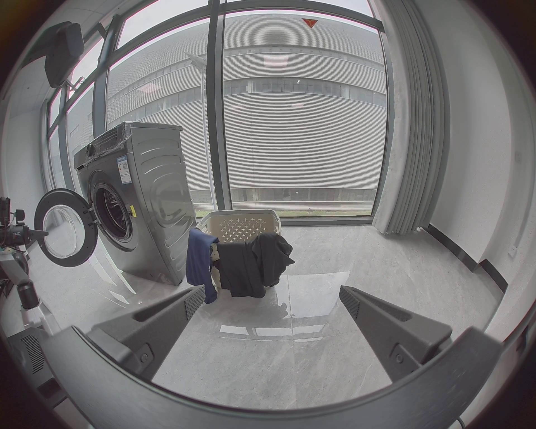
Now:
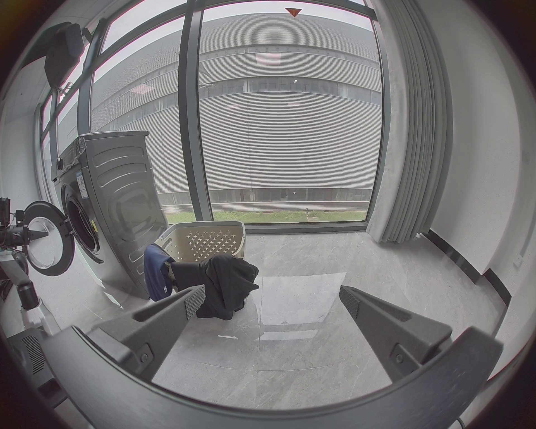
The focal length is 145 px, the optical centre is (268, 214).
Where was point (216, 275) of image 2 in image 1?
[261, 251]
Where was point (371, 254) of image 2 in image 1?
[377, 243]
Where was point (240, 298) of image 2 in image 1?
[278, 273]
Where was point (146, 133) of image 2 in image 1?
[180, 128]
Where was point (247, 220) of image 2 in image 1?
hidden
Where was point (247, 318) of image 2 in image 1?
[277, 296]
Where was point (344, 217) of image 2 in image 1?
[352, 212]
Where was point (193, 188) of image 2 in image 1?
[218, 184]
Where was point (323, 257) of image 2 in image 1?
[337, 245]
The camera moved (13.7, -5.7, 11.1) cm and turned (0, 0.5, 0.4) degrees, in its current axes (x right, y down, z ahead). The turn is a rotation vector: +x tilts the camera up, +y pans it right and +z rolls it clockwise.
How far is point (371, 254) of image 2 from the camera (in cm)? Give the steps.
In image 1: (377, 243)
Lens distortion: too large to triangulate
Depth ≈ 89.0 cm
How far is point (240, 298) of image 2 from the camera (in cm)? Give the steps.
In image 1: (278, 273)
Lens distortion: too large to triangulate
Depth ≈ 45.8 cm
